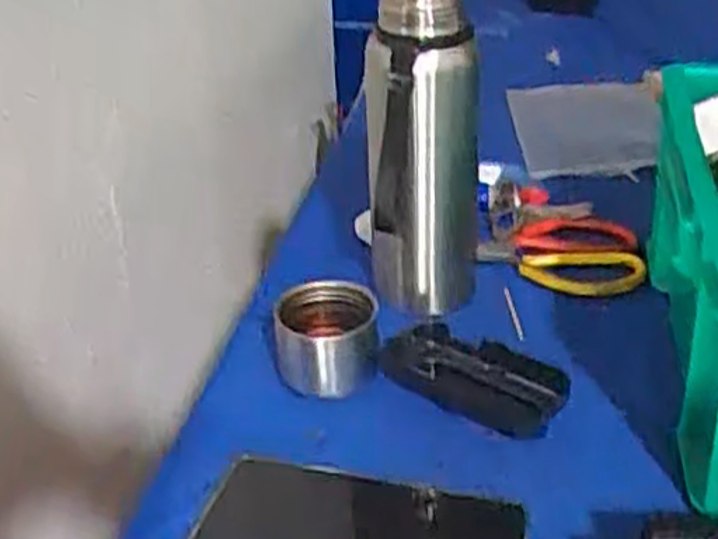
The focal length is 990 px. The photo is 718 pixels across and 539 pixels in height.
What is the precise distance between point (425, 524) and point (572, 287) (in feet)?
0.67

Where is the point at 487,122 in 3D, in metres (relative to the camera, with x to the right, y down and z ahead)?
(0.153, -0.174, 1.164)

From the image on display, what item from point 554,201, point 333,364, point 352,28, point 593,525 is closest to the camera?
point 593,525

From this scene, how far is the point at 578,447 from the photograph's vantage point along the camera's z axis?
0.56 meters

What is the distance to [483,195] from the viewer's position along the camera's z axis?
31.55 inches

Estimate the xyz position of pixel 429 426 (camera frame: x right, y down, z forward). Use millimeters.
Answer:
(42, 92, 583)

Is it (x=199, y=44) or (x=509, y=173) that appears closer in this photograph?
(x=509, y=173)

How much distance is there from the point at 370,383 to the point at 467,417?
0.06 m

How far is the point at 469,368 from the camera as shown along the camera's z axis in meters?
0.60

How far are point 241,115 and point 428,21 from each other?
1.966 feet

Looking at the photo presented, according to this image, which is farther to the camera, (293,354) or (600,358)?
(600,358)

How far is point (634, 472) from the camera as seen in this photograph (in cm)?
52.9

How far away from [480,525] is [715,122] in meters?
0.33

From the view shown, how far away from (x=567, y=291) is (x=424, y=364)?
15.0 cm

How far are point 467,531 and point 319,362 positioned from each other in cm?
22.1

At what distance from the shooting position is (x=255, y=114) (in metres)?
1.17

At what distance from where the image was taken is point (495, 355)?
60.4 cm

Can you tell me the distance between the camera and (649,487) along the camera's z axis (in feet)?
1.70

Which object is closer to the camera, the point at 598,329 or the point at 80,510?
the point at 598,329

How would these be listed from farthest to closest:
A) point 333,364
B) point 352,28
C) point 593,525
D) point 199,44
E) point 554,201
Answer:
point 352,28 → point 199,44 → point 554,201 → point 333,364 → point 593,525

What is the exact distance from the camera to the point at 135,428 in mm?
1132

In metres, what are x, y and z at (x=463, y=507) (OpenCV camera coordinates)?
(0.076, 0.173, 0.719)

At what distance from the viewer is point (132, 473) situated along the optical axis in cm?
116.2
